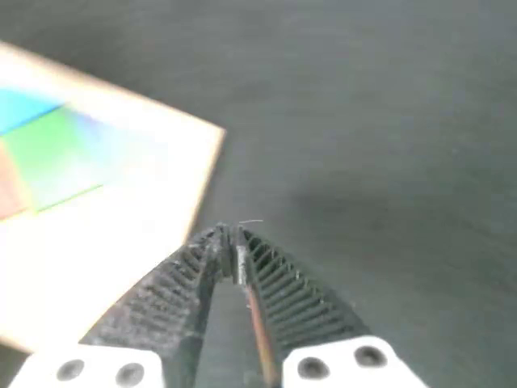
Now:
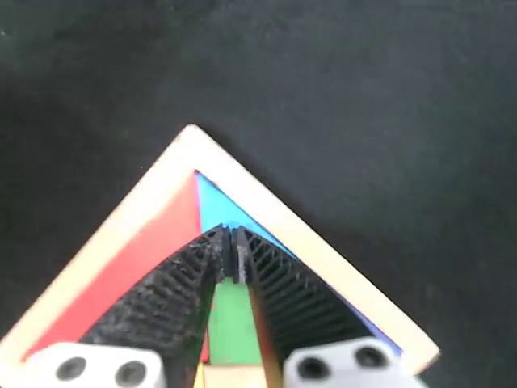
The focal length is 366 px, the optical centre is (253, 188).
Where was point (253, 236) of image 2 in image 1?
on the gripper
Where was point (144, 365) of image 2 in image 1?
on the gripper
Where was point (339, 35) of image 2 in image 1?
out of view
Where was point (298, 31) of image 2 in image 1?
out of view
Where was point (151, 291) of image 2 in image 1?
on the gripper
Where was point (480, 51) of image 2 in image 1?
out of view
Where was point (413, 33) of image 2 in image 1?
out of view
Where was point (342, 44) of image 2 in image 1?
out of view
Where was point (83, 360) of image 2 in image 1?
on the gripper
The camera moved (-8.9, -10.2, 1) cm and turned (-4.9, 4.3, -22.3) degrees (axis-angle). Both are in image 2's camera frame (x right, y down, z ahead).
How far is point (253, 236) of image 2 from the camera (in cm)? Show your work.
Match in image 1: it moves with the camera, so can't triangulate
Estimated depth: about 12.1 cm
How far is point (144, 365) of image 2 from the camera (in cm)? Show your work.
Match in image 1: it moves with the camera, so can't triangulate
Estimated depth: about 7.5 cm
